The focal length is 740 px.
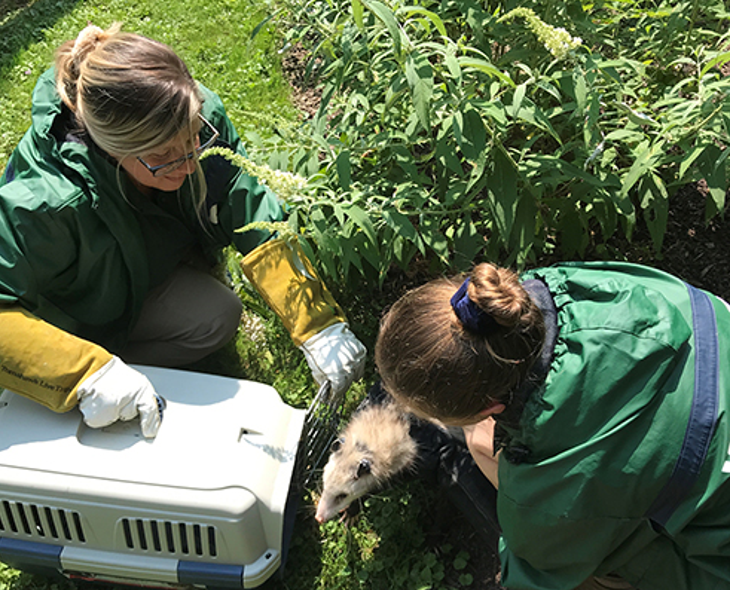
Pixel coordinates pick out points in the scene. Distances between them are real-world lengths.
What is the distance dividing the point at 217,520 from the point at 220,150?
3.93 feet

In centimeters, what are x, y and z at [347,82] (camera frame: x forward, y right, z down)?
(340, -8, -96)

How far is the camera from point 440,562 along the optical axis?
291 cm

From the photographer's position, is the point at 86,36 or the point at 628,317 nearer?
the point at 628,317

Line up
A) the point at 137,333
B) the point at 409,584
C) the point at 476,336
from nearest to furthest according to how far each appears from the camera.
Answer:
1. the point at 476,336
2. the point at 409,584
3. the point at 137,333

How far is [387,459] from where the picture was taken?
2710 mm

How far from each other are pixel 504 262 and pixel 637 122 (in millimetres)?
982

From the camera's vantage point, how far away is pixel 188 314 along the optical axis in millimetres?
3415

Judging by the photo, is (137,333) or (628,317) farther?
(137,333)

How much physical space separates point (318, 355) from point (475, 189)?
35.2 inches

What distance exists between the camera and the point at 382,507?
10.0ft

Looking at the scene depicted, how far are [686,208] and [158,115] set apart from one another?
2654 millimetres

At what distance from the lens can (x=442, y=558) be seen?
2.94 m

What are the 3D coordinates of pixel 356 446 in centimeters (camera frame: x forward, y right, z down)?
(276, -3, 57)

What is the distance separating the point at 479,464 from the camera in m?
2.50

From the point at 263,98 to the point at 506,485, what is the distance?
362 centimetres

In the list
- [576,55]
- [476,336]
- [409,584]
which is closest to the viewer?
[476,336]

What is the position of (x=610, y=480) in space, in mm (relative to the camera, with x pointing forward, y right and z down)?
(1893, 645, 489)

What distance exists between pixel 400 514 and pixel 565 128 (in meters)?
1.77

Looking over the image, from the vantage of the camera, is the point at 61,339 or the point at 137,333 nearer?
the point at 61,339

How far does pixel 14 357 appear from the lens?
2.54 m

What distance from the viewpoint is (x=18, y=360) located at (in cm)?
254

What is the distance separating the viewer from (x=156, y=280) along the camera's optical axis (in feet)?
11.1
